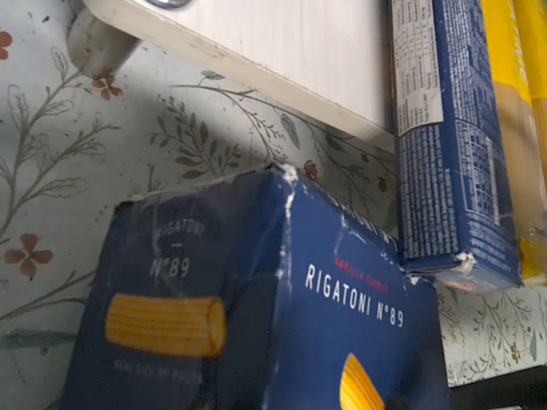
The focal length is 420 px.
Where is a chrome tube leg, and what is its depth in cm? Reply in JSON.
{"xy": [99, 45], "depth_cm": 16.8}
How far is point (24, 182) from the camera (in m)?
0.159
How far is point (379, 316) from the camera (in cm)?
16.8
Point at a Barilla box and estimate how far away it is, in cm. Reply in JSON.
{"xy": [258, 325], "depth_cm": 11.6}
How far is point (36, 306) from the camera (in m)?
0.152
